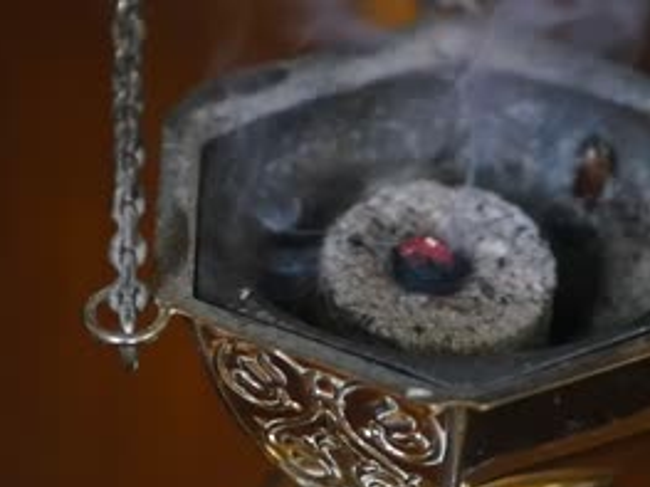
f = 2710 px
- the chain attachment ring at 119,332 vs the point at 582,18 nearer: the chain attachment ring at 119,332
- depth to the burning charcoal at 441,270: 17 inches
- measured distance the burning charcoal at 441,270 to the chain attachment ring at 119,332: 2 inches
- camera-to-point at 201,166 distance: 17 inches
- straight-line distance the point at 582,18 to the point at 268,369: 5 inches
